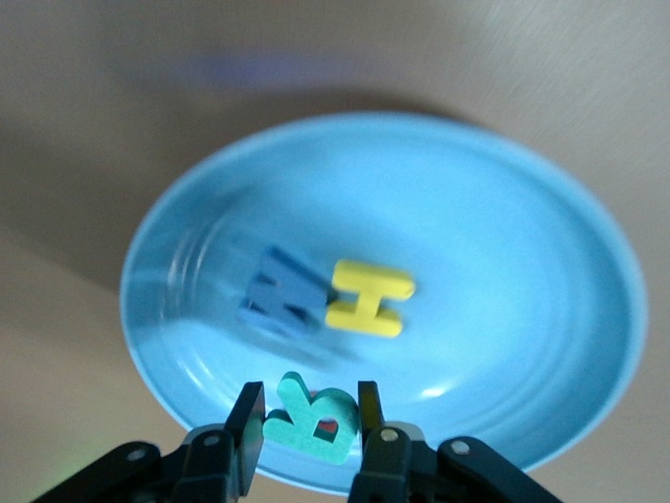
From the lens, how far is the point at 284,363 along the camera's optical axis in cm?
19.2

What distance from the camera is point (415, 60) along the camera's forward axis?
0.400 feet

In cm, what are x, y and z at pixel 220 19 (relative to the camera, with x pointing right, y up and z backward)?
(-3.5, 7.0, -12.1)

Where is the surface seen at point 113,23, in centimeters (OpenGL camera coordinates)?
(-6.9, 7.1, -12.4)

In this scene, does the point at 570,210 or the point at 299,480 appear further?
the point at 299,480

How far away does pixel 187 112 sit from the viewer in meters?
0.14

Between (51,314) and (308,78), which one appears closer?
(308,78)

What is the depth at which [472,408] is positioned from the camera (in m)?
0.20

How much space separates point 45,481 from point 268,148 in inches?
12.75

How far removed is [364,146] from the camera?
0.12m

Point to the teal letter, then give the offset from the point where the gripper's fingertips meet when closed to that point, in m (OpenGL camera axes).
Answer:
[312,417], offset (0.002, 0.004, 0.026)

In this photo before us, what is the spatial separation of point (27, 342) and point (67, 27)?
16.2 centimetres

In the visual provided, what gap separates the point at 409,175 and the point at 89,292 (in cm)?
15.4

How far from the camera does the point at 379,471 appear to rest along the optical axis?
0.10m

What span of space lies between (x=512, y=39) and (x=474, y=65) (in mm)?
12

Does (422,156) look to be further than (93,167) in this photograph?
No

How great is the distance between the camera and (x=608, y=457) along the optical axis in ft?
0.71

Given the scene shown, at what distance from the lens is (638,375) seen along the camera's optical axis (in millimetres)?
183
